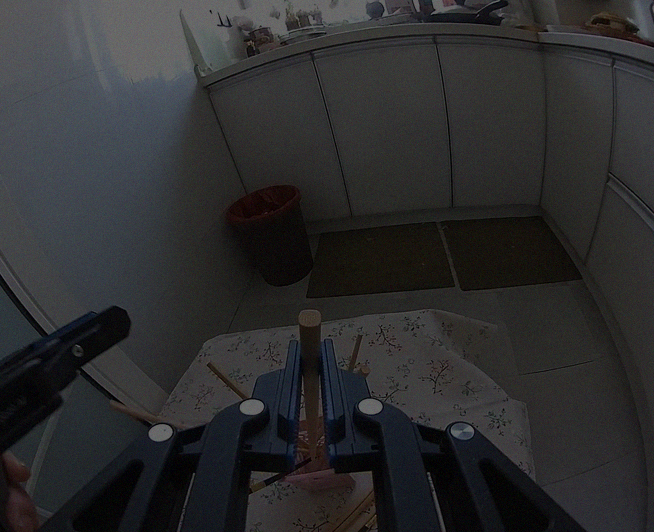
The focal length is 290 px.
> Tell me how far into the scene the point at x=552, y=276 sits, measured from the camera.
79.9 cm
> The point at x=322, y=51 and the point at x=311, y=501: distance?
110.8 cm
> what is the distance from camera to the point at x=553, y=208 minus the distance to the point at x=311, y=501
56.7 cm
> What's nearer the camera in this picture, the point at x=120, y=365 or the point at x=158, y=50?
the point at x=120, y=365
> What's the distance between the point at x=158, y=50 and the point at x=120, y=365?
88.5 cm
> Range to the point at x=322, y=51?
76.9 cm
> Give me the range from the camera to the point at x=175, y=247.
74.4 cm
